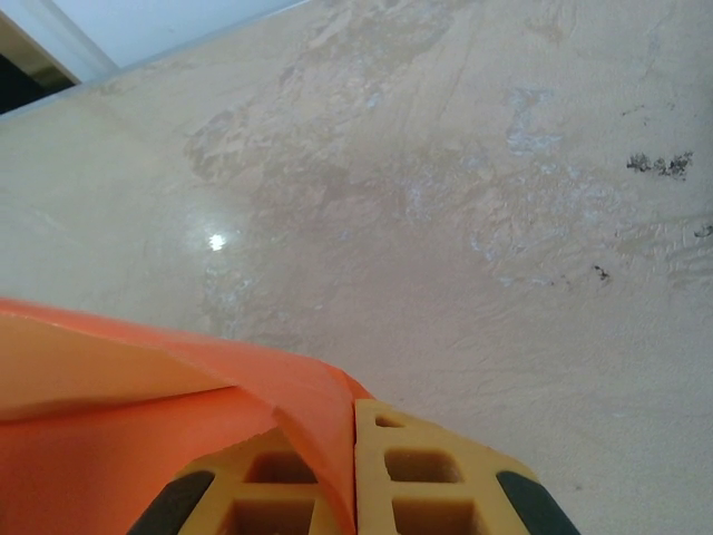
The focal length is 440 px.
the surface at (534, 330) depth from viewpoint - 23.2 centimetres
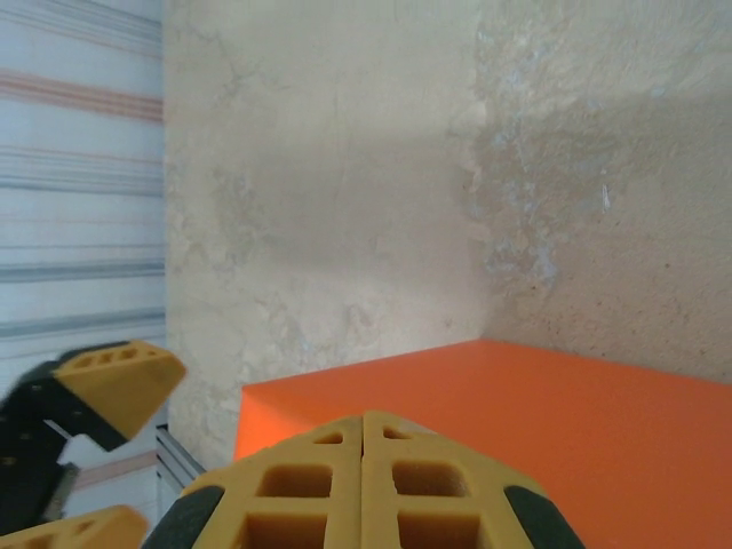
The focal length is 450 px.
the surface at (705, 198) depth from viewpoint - 17.7 centimetres
